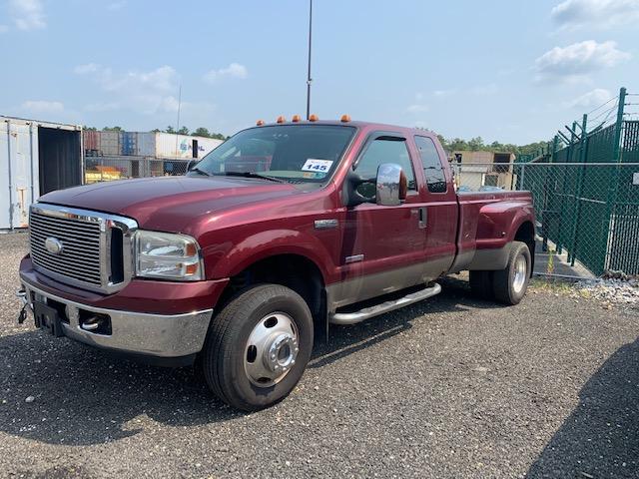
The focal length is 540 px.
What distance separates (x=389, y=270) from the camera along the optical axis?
15.4 ft

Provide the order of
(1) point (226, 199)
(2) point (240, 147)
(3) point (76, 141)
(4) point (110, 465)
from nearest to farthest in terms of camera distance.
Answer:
(4) point (110, 465) → (1) point (226, 199) → (2) point (240, 147) → (3) point (76, 141)

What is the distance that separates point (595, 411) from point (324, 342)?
90.5 inches

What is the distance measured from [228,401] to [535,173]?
14.5 m

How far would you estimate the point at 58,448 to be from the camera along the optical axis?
307 centimetres

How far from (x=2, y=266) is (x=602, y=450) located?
26.4 ft

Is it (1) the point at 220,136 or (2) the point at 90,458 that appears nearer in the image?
(2) the point at 90,458

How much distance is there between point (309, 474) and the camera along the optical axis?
2.92m

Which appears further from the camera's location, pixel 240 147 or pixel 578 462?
pixel 240 147

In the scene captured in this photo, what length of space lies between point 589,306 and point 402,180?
164 inches

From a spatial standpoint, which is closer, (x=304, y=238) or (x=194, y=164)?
(x=304, y=238)

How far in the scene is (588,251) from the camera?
374 inches

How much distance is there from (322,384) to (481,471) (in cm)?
140

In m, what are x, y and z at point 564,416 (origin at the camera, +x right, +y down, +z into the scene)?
(1.69, 1.22, 3.70)

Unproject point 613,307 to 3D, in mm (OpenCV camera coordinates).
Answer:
(3755, 873, 6844)

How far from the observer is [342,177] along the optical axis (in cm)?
417

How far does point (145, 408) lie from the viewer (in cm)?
359

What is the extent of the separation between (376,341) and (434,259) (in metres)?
0.99

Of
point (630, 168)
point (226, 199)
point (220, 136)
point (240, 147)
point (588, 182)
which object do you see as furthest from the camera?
point (220, 136)

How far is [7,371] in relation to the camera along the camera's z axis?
13.4 feet

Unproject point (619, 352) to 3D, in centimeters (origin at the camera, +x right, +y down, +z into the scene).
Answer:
(284, 107, 507)

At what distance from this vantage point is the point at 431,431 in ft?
11.2

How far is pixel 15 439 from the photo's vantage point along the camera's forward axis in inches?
124
